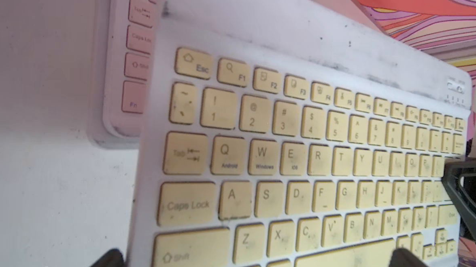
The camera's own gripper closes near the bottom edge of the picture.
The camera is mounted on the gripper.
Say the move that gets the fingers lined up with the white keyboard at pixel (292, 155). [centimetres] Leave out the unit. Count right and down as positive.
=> (2, -1)
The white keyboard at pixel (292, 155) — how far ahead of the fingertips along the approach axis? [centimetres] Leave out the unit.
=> 5
